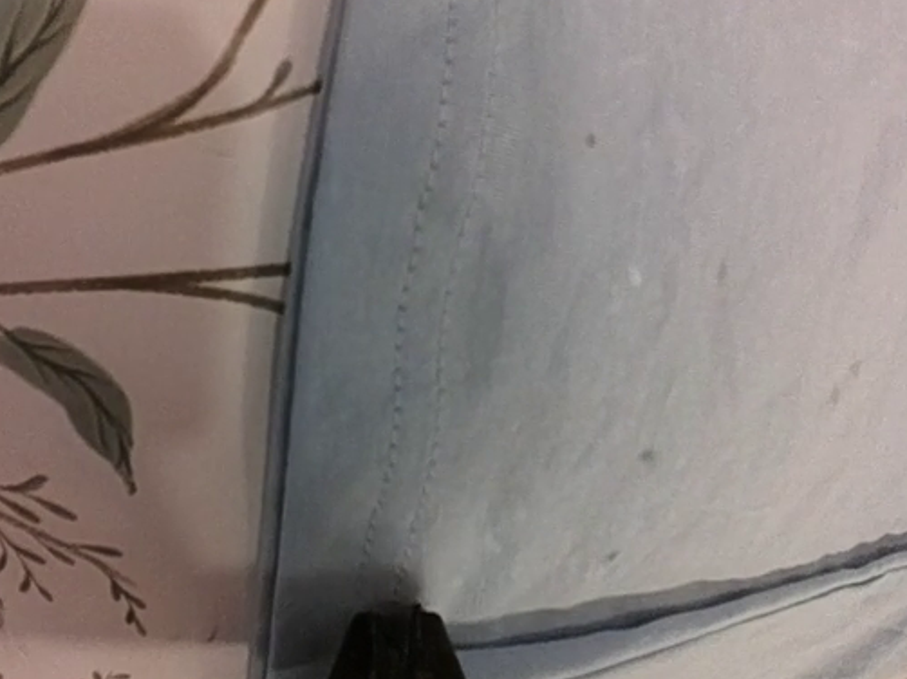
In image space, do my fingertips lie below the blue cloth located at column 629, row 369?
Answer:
Yes.
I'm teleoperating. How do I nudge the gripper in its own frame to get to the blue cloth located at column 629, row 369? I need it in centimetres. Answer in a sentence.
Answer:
The move is 3.8 cm right, 4.0 cm up and 2.1 cm forward.
